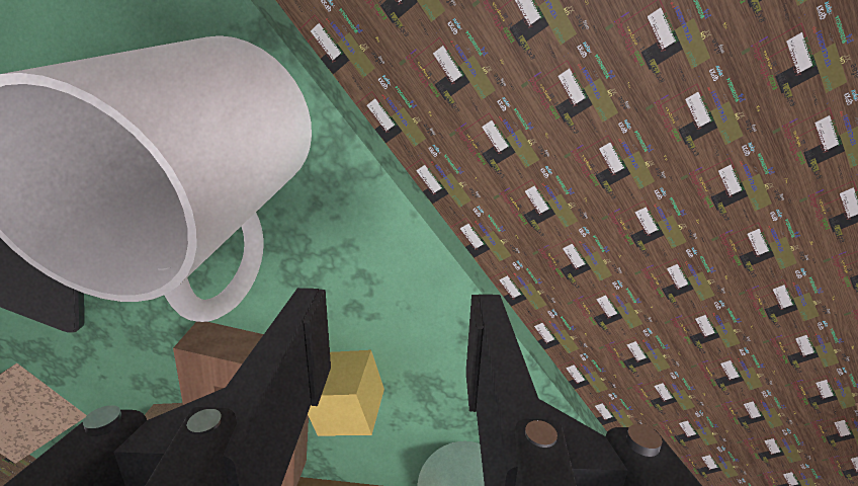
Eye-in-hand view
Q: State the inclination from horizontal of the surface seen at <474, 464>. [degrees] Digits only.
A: 90
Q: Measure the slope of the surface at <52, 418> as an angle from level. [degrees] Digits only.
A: 17
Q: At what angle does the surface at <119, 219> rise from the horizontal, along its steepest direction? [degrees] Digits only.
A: 90
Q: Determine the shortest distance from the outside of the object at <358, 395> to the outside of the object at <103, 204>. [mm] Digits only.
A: 92
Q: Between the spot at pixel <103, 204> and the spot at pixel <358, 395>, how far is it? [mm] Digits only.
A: 174
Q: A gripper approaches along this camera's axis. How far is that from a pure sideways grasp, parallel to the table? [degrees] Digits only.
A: 59
